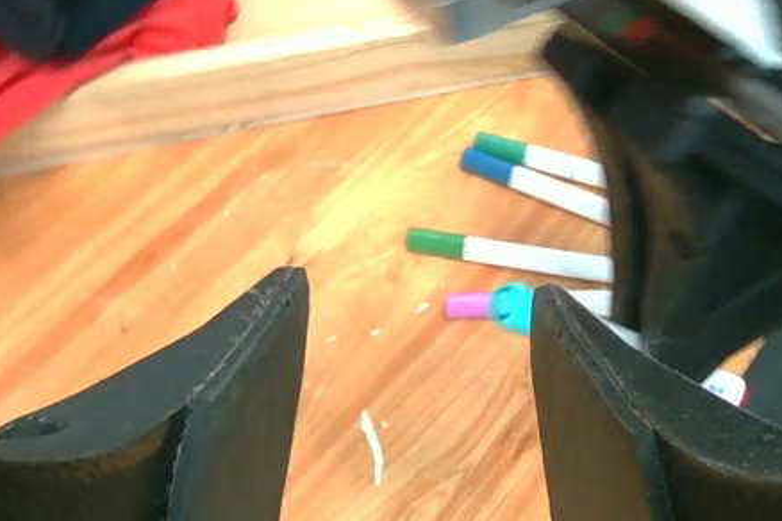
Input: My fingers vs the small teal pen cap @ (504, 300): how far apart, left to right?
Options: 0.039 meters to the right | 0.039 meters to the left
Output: 0.039 meters to the right
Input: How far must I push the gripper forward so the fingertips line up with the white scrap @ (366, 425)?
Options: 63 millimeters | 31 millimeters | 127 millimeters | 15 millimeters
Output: 63 millimeters
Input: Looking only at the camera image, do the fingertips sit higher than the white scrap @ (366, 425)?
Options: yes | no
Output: yes
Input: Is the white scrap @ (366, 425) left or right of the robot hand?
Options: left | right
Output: left
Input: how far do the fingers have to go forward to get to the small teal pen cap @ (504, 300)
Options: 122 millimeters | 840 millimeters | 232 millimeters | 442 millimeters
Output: 122 millimeters
